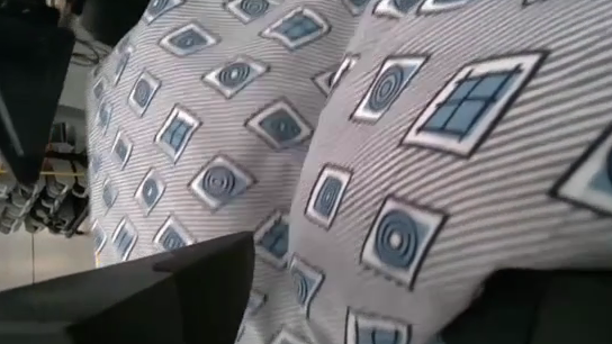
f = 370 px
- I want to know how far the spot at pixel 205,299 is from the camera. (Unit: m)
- 0.08 m
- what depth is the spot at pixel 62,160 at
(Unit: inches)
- 100 in
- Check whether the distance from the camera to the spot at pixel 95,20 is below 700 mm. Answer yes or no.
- Yes
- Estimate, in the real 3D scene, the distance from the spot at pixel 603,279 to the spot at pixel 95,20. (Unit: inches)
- 17 in
